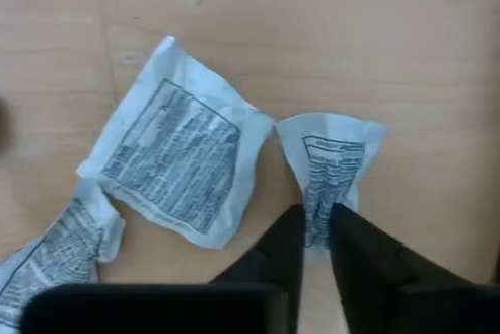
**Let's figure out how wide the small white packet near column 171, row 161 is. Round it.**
5 centimetres.

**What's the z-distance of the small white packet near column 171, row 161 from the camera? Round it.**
10 centimetres.

